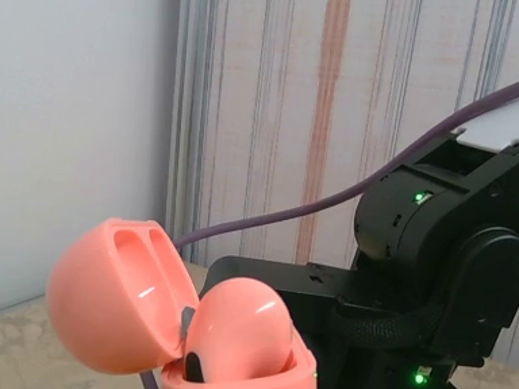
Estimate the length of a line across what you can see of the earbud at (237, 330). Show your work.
Actual size ≈ 1.5 cm
Endpoints: (187, 330), (293, 330)
Apparent size = 293 - 187 = 106 px
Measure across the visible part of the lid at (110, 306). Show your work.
Actual size ≈ 2.4 cm
Endpoints: (59, 334), (184, 267)
Apparent size = √((184 - 59)² + (334 - 267)²) = 142 px
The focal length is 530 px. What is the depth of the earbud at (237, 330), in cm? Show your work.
Depth = focal length · actual size / apparent size = 530 · 1.5 / 106 = 7.5 cm
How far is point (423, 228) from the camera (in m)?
0.216
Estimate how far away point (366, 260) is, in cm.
27.5
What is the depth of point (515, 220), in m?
0.217
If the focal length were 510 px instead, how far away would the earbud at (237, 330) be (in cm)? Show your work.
Depth = focal length · actual size / apparent size = 510 · 1.5 / 106 = 7.2 cm
